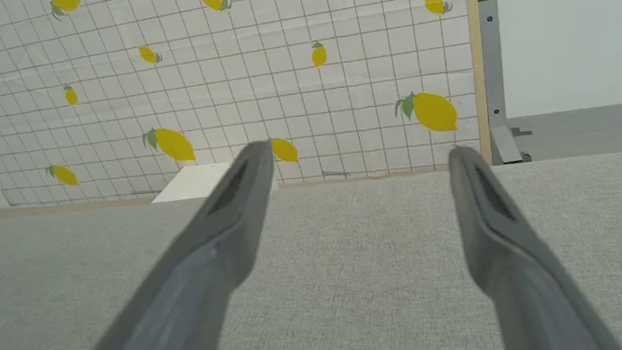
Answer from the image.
<question>Which one's nearer, the surface at <339, 281> or the surface at <587, 0>?
[1] the surface at <339, 281> [2] the surface at <587, 0></question>
<answer>1</answer>
<question>which one closer to camera, the surface at <9, 193> or the surface at <419, 241>?
[1] the surface at <9, 193> [2] the surface at <419, 241></question>
<answer>2</answer>
<question>distance from camera to the surface at <382, 127>?
[1] 0.508 m [2] 0.283 m [3] 0.910 m</question>
<answer>3</answer>
<question>Please determine how far apart the surface at <419, 241> and the surface at <587, 0> are.
[1] 1.493 m [2] 0.831 m</question>
<answer>2</answer>
<question>Is the surface at <147, 161> in excess of 0.6 m from the lens?
[1] Yes [2] No</question>
<answer>1</answer>
